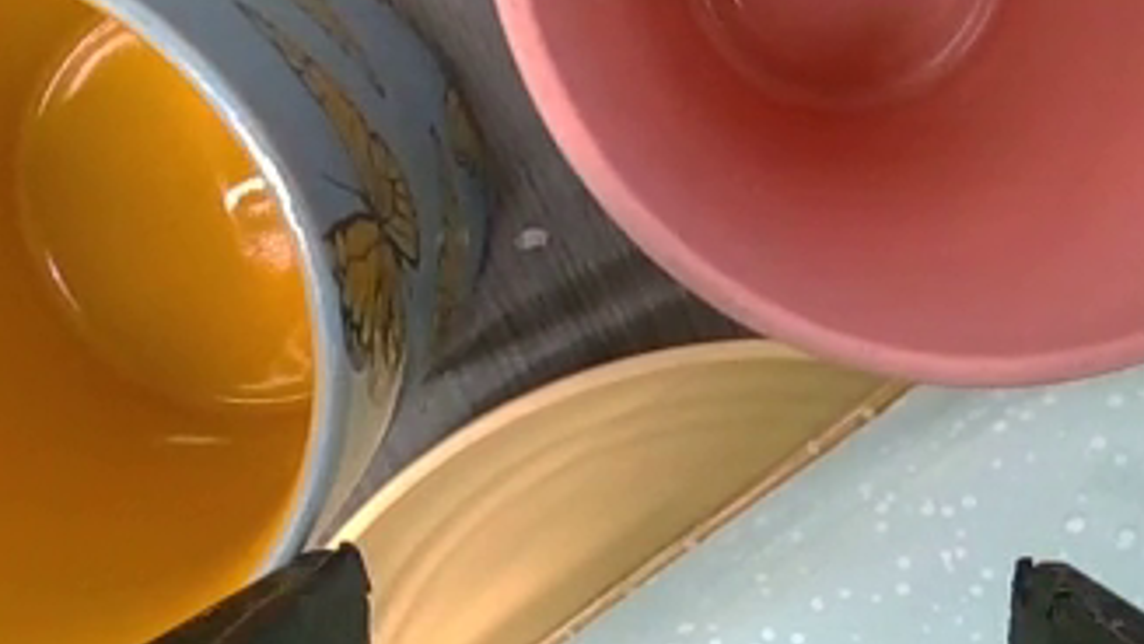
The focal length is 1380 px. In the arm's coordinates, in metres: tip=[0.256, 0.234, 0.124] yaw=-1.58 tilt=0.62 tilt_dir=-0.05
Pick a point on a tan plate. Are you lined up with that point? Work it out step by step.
Tan plate: at (561, 495)
Where the gripper would land, going straight down: (673, 405)
Error right in the image ≈ -0.020 m
Error up in the image ≈ -0.019 m
Image right, in the arm's axes = (cos(yaw), sin(yaw)) = (cos(-1.58), sin(-1.58)) = (-0.009, -1.000)
Image up, in the arm's axes = (-sin(yaw), cos(yaw)) = (1.000, -0.009)
Move = error right · image right + error up · image up = -0.020 · (-0.009, -1.000) + (-0.019) · (1.000, -0.009) = (-0.019, 0.020) m
New position = tip + move = (0.256, 0.234) + (-0.019, 0.020) = (0.237, 0.254) m
Length of the move = √((-0.019)² + 0.020²) = 0.028 m
Lined up (within 0.02 m)? 0.028 ≥ 0.02, so no
